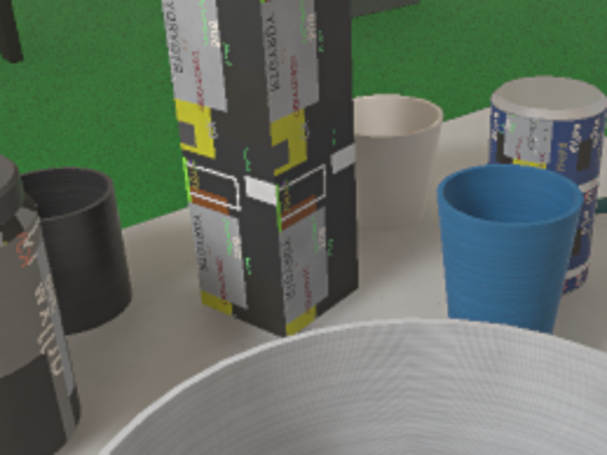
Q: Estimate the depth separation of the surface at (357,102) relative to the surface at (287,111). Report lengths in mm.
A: about 189 mm
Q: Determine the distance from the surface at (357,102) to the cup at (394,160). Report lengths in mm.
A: about 77 mm
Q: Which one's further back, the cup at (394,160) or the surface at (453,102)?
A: the surface at (453,102)
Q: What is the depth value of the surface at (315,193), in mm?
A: about 491 mm
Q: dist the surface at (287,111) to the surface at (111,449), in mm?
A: about 233 mm
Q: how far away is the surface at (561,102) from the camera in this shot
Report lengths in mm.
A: about 485 mm
